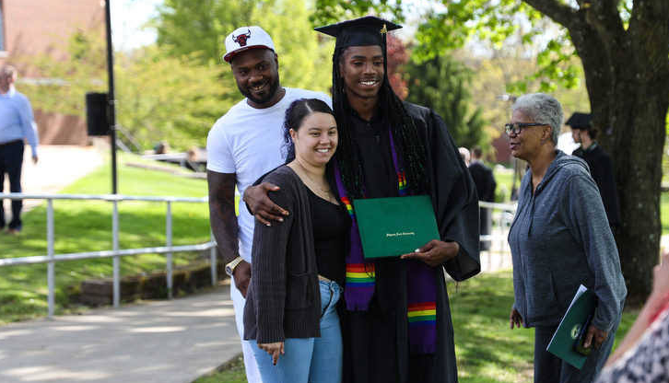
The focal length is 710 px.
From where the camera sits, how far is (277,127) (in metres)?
3.63

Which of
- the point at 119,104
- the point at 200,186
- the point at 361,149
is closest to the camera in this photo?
the point at 361,149

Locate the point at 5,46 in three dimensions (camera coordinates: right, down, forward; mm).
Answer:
(-13353, -5899, 28904)

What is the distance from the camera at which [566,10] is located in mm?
8530

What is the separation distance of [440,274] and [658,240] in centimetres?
621

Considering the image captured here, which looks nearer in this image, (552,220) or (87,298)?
(552,220)

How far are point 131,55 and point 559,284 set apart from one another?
30.9 meters

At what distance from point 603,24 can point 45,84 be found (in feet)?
73.9

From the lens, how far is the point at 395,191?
3059mm

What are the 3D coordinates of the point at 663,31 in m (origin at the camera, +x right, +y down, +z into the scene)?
(3.68, -1.79, 8.02)

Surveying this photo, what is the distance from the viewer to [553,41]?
12.5 metres

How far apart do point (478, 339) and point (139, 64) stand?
2228 centimetres

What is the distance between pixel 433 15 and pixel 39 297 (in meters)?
9.30

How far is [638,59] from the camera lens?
8.07 m

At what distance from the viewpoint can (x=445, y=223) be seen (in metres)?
3.02

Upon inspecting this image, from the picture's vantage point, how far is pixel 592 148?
22.0ft

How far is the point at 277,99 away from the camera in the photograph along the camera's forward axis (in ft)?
12.1

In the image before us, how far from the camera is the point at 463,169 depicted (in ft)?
10.2

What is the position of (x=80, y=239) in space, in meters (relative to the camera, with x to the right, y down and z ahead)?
(-3.67, 0.70, 10.27)

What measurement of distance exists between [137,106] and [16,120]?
17.6 m

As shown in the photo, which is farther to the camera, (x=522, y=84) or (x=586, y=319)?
(x=522, y=84)

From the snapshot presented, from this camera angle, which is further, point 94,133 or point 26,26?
point 26,26

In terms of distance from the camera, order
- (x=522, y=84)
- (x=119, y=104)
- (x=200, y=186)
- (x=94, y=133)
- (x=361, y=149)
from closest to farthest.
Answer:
(x=361, y=149) < (x=94, y=133) < (x=522, y=84) < (x=200, y=186) < (x=119, y=104)
